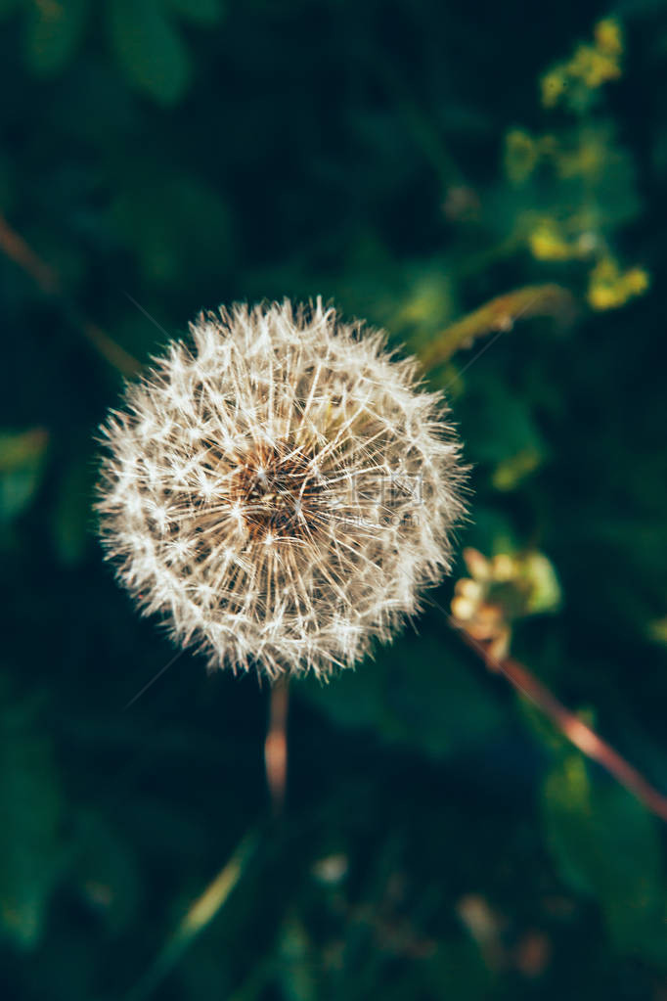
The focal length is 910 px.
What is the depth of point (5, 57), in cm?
17.2
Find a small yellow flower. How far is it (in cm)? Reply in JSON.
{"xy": [614, 285], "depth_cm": 13.6}
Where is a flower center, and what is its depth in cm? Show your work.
Location: (278, 492)
Opposite edges: (258, 447), (296, 537)
Span in pixels = √((296 − 258)² + (537 − 447)²) = 98 px
Physical span ≈ 1.2 cm
Distance = focal length × physical span ÷ span in pixels = 910 × 1.2 ÷ 98 = 11.1 cm
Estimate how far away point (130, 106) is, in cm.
17.1
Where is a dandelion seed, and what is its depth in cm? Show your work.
Location: (279, 488)
Opposite edges: (273, 305), (285, 671)
Span in pixels = √((285 − 273)² + (671 − 305)²) = 366 px
Physical span ≈ 4.6 cm
Distance = focal length × physical span ÷ span in pixels = 910 × 4.6 ÷ 366 = 11.4 cm
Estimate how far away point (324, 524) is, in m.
0.11
